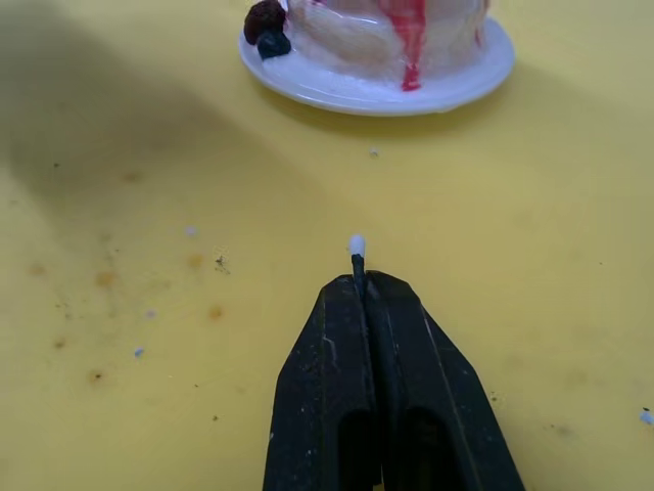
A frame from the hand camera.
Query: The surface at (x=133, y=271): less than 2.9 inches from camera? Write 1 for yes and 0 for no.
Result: 0
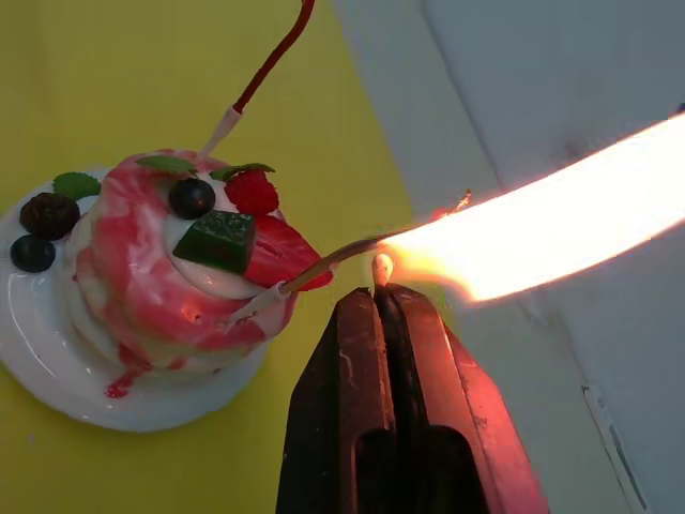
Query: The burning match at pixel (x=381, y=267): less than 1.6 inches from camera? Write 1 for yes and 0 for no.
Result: 0
